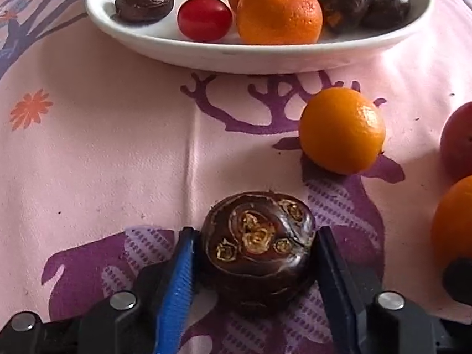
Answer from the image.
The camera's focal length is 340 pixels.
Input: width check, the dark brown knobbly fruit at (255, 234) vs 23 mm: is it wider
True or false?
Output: True.
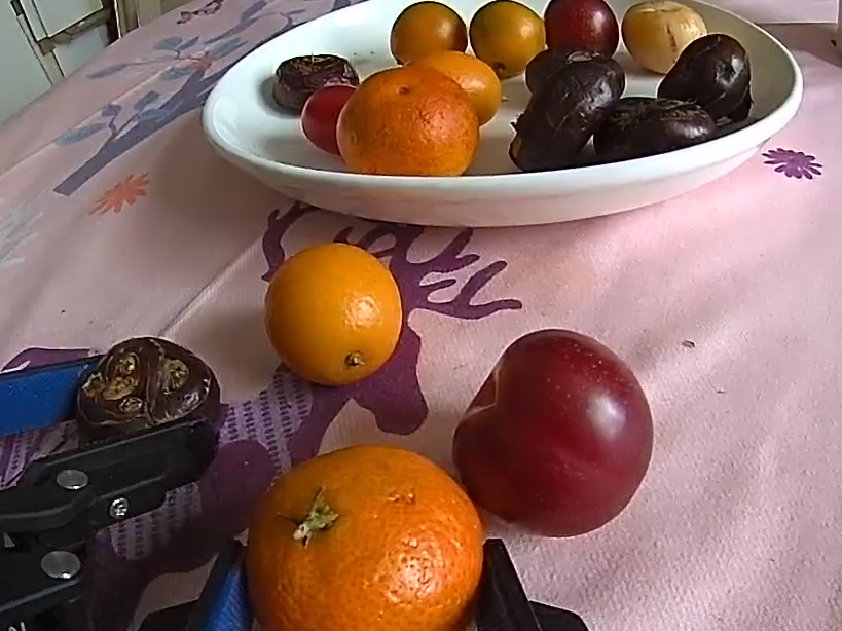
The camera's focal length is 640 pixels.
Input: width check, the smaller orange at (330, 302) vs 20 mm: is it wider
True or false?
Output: True.
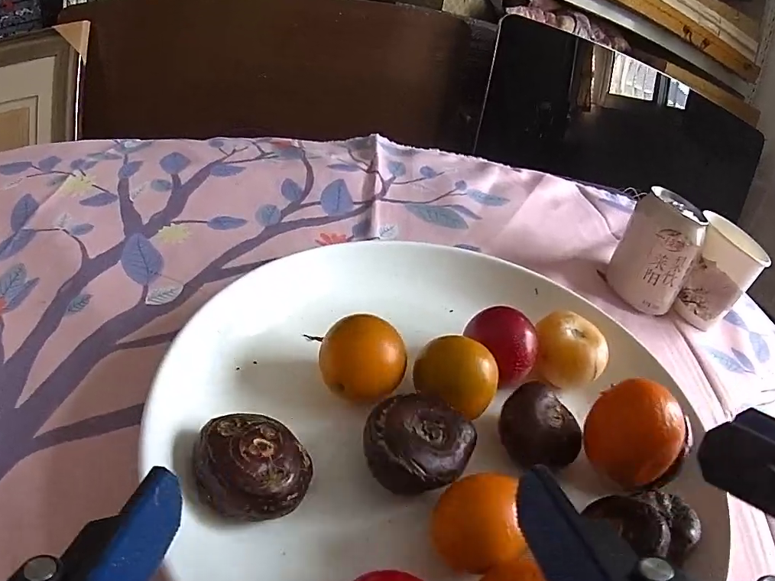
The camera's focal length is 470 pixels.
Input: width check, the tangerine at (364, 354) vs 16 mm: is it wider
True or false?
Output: True.
